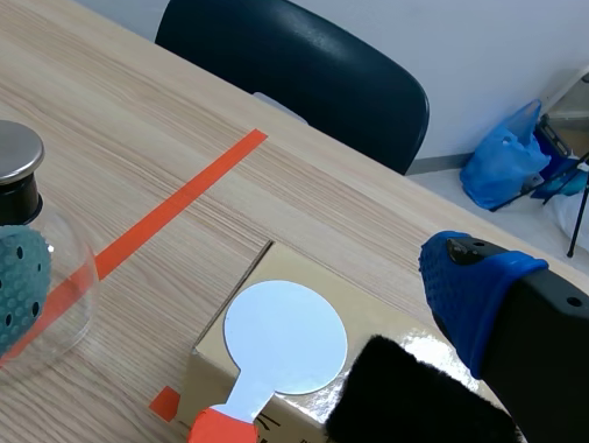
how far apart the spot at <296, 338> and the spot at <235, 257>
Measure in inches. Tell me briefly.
I get 7.0 in.

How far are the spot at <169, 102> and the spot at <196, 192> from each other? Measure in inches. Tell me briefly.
It's about 6.5 in.

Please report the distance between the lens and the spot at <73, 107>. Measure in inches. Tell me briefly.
20.4 in, roughly.

